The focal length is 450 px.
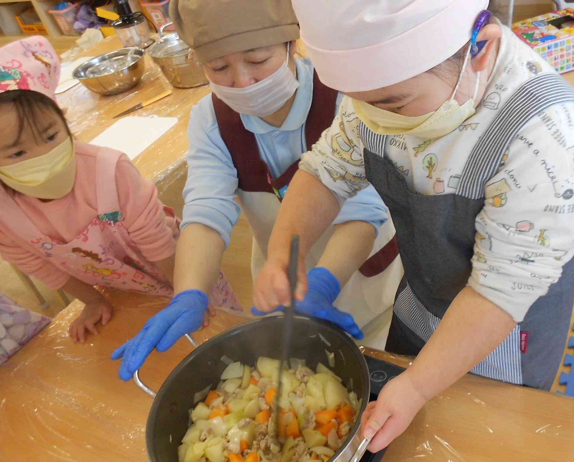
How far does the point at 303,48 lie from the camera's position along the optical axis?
159 centimetres

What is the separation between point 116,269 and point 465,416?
86cm

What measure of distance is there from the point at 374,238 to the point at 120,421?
613 millimetres

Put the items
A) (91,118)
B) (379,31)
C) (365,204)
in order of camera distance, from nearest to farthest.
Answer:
(379,31), (365,204), (91,118)

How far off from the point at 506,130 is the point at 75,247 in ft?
3.05

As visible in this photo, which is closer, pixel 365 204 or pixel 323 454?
pixel 323 454

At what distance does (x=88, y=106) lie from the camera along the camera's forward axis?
1.89 metres

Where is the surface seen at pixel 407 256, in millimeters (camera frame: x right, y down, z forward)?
(222, 46, 826)

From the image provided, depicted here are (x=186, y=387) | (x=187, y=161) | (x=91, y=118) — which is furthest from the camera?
(x=91, y=118)

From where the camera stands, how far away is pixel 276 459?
0.64 m

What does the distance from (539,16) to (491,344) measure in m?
1.52

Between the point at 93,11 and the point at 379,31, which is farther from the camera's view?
the point at 93,11

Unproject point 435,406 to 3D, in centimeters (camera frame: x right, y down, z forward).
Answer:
(21, 25, 64)

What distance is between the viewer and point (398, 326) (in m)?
1.00

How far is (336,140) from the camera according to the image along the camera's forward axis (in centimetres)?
78

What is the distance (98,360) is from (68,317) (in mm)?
191

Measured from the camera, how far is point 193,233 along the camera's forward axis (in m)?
0.97

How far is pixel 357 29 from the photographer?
47 centimetres

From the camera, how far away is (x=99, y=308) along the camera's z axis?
97cm

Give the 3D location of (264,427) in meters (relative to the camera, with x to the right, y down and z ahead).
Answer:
(-0.03, 0.30, 0.67)

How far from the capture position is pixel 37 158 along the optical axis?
2.96 ft

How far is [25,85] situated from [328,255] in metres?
0.68

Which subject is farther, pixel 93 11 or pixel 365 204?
pixel 93 11
